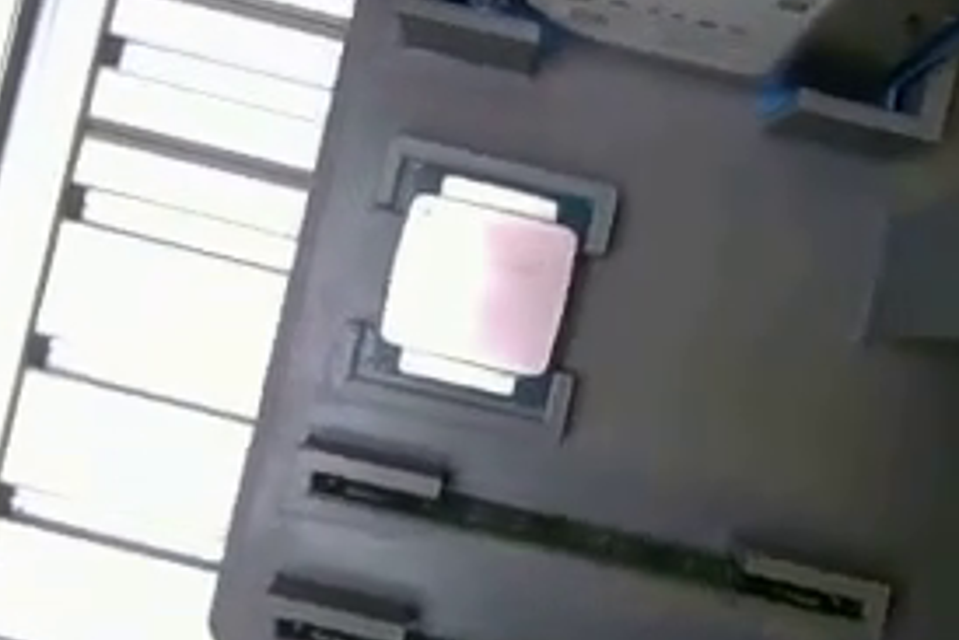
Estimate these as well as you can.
1. Ignore everything else; how wide is the square silver processor chip located at (477, 274), in meters?
0.042
2. i need the depth for the square silver processor chip located at (477, 274)
Give it in meters.
0.334
